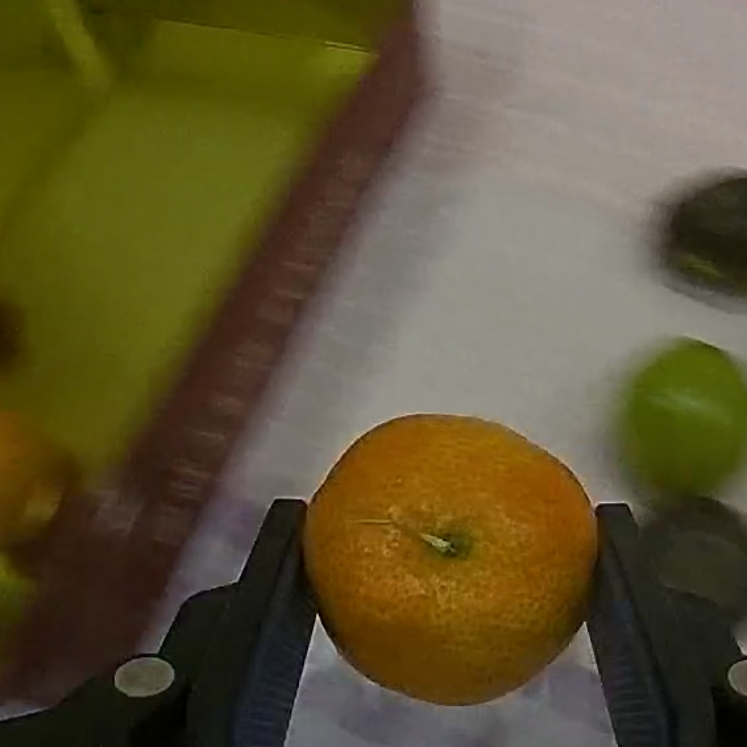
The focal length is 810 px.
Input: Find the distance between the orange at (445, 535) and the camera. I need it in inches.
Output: That's 3.9 inches.
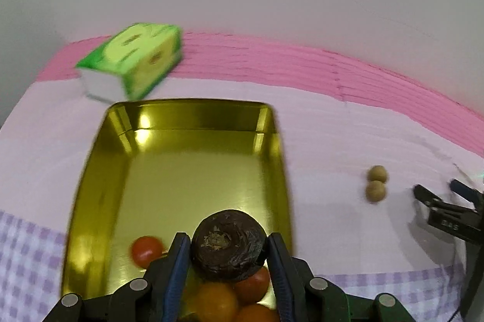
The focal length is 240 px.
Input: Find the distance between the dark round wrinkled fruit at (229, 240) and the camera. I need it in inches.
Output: That's 4.4 inches.
